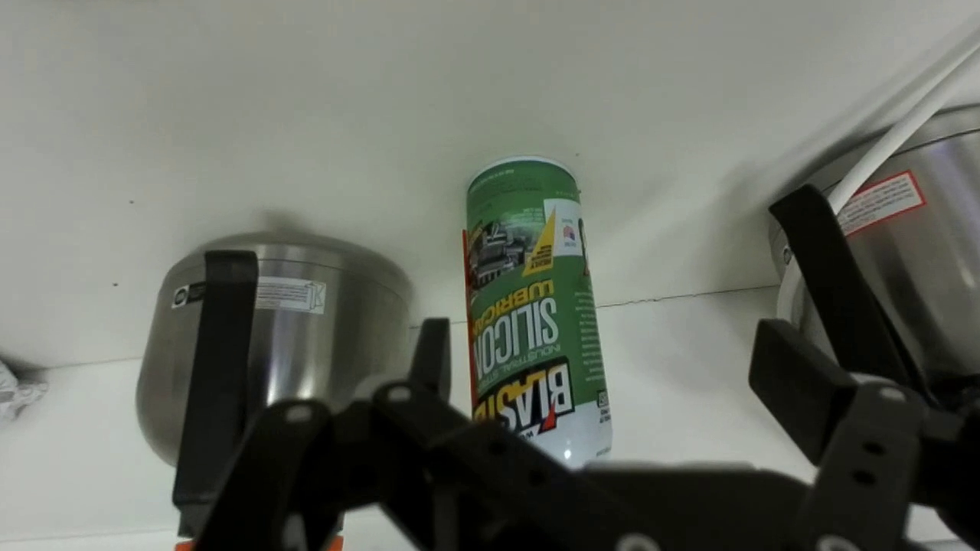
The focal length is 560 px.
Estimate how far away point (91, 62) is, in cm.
23.0
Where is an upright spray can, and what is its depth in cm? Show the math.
Position in the image: (528, 314)
Edges: (468, 322), (594, 305)
Size in the image = sqrt((594 - 468)**2 + (322 - 305)**2) = 127 px
Actual size ~ 6.2 cm
Distance from the camera = focal length * actual size / size in the image = 560 * 6.2 / 127 = 27.3 cm
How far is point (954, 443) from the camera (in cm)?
11.0
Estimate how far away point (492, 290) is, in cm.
27.0
